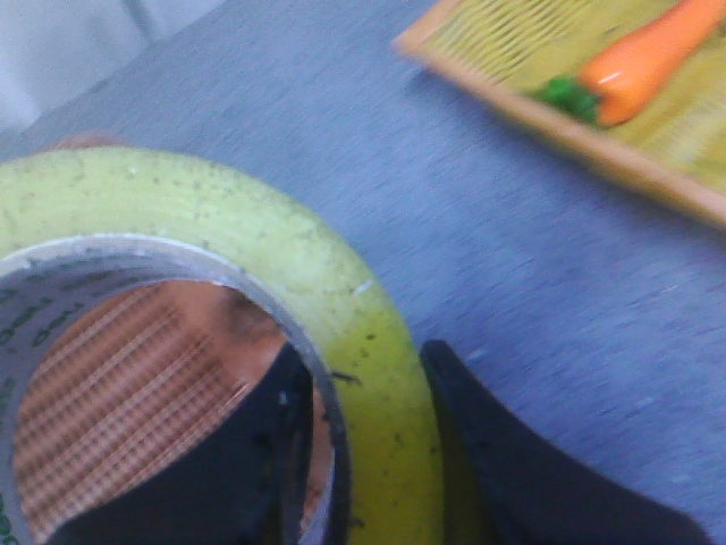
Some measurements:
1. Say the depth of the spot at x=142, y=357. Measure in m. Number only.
0.301
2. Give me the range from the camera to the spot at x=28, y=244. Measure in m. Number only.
0.088
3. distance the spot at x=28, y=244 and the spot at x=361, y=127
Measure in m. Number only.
0.304
